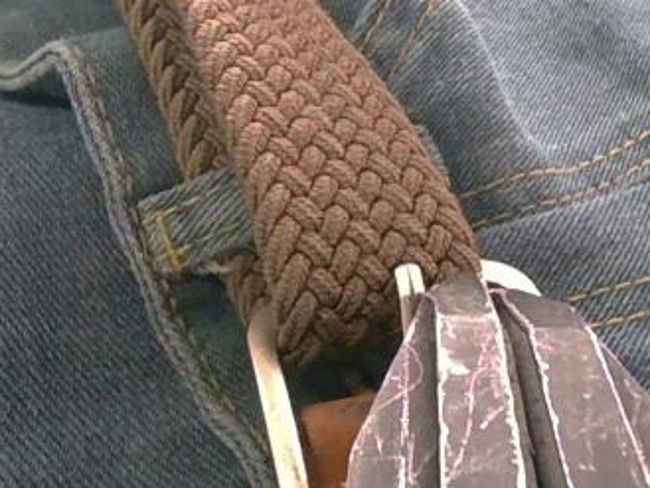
dist the silver buckle near (279,431) to the strap near (283,121): 43mm.
lens-to-point at (368,107) distance: 120mm.
greater camera distance (the point at (627,151), the strap near (283,121)): The point at (627,151).
the point at (352,74) z distance from camera: 124mm.
closer to camera (the point at (488,236) vs the silver buckle near (279,431)): The silver buckle near (279,431).
range to the point at (492,202): 138mm.
